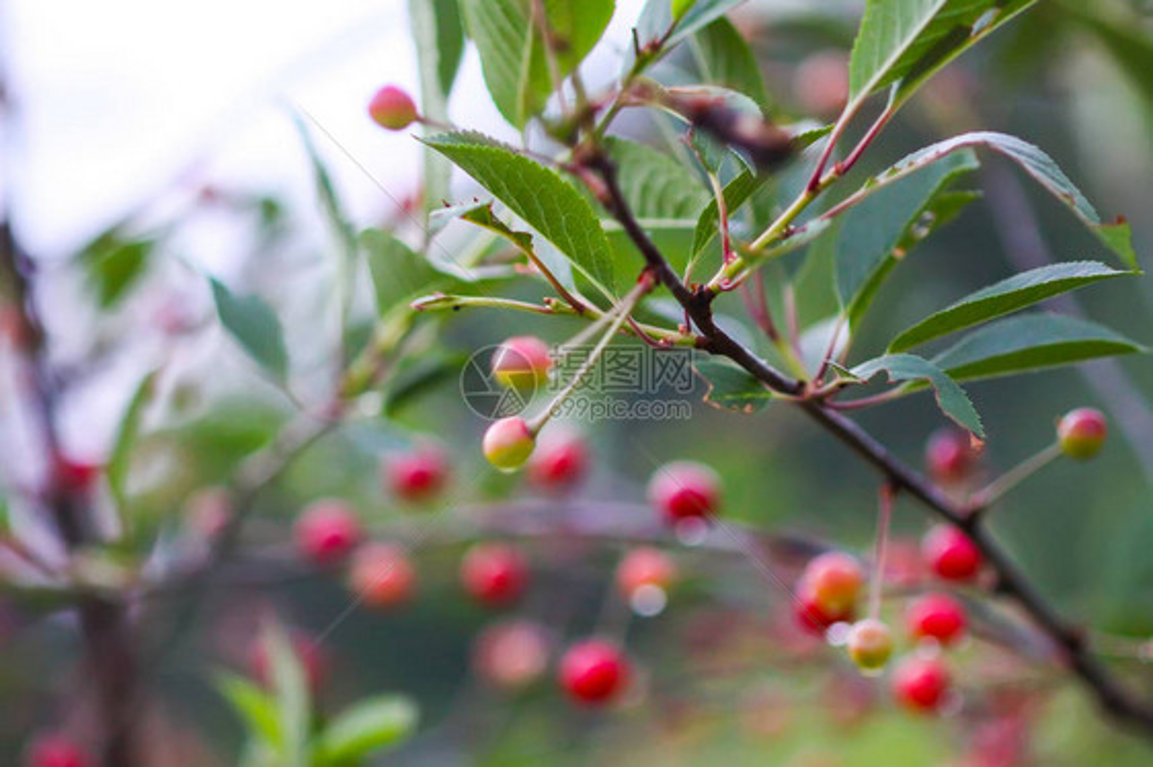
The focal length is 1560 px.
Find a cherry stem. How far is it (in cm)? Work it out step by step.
Location: (598, 349)
Endpoints: (534, 433), (651, 275)
Span in pixels = sqrt((651 - 534)^2 + (433 - 275)^2) = 197 px
True span: about 3.6 cm
Distance = focal length * true span / span in pixels = 1560 * 3.6 / 197 = 28.5 cm
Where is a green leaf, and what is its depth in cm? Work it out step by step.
Location: (1035, 171)
Endpoints: (918, 150), (1129, 228)
Span in pixels = sqrt((1129 - 918)^2 + (228 - 150)^2) = 225 px
True span: about 4.1 cm
Distance = focal length * true span / span in pixels = 1560 * 4.1 / 225 = 28.4 cm
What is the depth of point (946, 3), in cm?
28.5
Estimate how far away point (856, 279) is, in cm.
34.5
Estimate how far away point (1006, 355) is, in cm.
33.4
